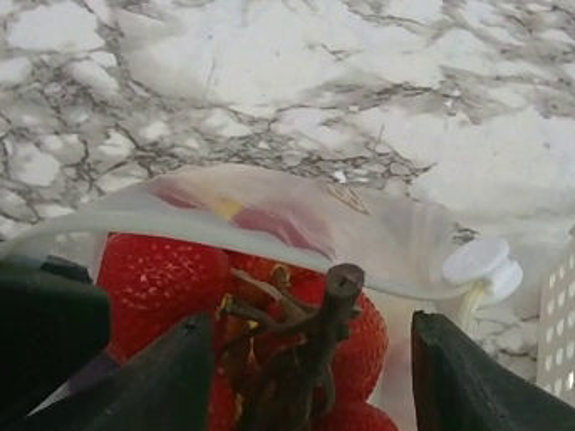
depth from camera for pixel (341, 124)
Approximately 40.0 cm
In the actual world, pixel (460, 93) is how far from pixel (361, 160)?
Approximately 8.1 cm
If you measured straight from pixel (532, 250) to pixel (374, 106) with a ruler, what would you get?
Approximately 12.9 cm
